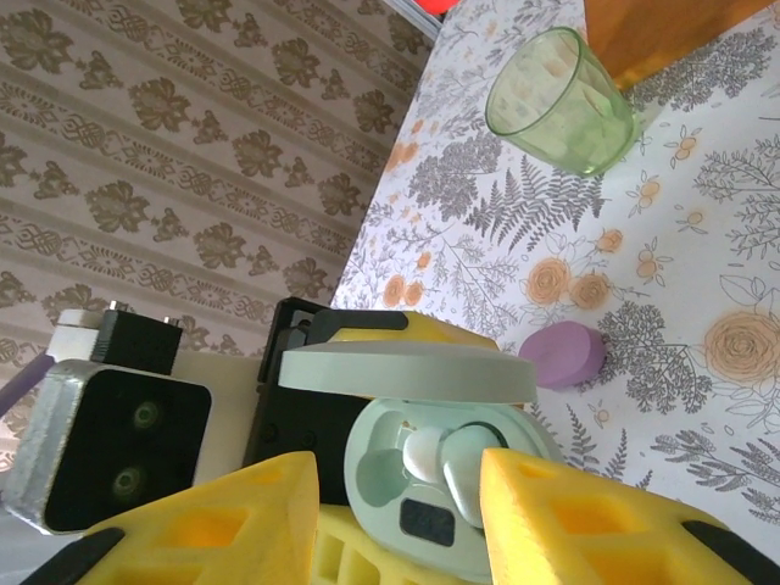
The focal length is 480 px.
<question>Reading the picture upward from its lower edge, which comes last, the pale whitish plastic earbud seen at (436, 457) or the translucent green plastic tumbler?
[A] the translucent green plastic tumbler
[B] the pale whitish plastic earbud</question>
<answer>A</answer>
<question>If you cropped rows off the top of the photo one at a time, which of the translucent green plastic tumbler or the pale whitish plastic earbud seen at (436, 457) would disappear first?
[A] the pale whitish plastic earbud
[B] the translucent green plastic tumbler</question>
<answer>B</answer>
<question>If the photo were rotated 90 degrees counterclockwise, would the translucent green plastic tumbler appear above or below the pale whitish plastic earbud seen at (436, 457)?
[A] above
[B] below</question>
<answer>A</answer>
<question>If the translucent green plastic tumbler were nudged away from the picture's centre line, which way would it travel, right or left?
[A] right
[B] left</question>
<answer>A</answer>
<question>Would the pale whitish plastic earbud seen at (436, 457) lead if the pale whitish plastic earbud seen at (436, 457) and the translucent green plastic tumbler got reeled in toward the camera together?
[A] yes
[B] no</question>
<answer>A</answer>
